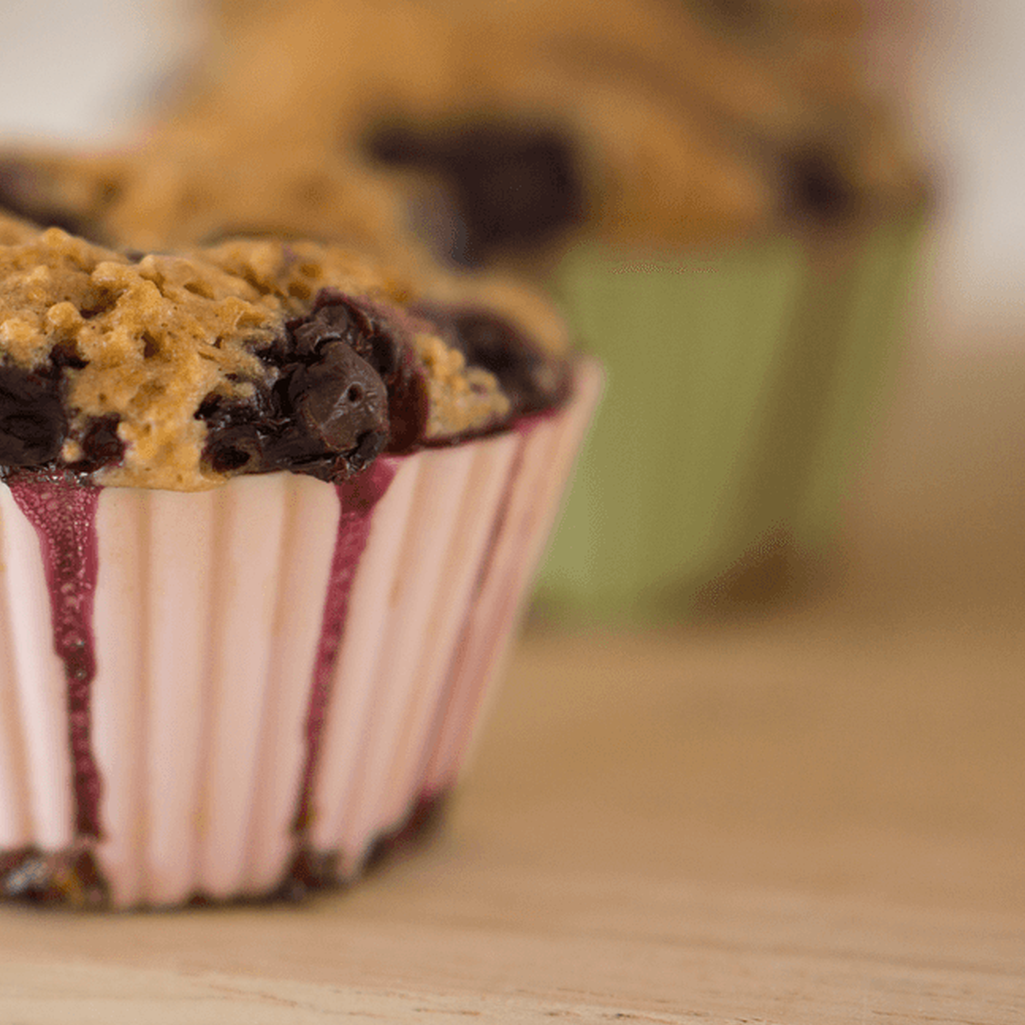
Which is nearer to the camera, would you say: the blurred green paper liner located at [720, 409] or the purple juice stain located at [338, 621]? Answer in JSON. -> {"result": "purple juice stain"}
Which is nearer to the camera, would you say: the surface at [727, 97] or the pink pleated cupcake wrapper located at [173, 650]? Answer in JSON. -> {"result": "pink pleated cupcake wrapper located at [173, 650]"}
the depth at the muffin top located at [60, 327], in millimetres? Answer in JSON. -> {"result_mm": 165}
What's the depth to the blueberry muffin located at [100, 514], in millimetres? Answer in JSON. -> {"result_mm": 171}
In this picture, how far from the camera is the surface at [111, 767], in millimetres? Answer in JSON. -> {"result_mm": 185}
please estimate depth for the surface at [319, 477]
Use millimetres. Answer in JSON. -> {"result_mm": 170}
